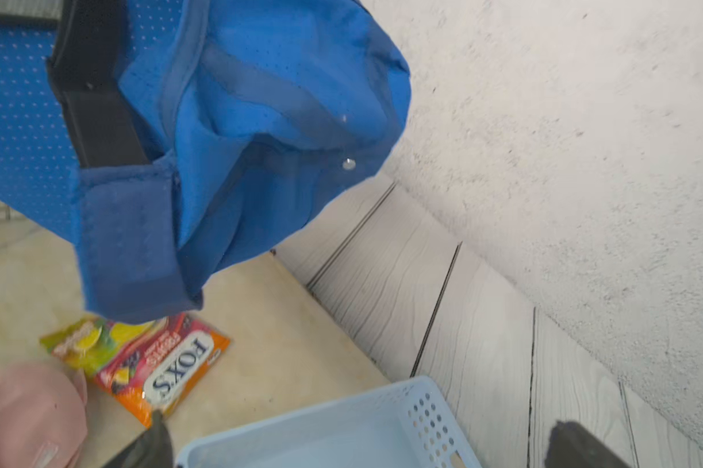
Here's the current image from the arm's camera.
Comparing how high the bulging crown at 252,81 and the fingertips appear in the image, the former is higher.
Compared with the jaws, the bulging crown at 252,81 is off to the left.
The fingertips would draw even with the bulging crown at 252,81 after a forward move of 100 mm.
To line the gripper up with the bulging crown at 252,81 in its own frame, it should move 48 mm left and 61 mm up.
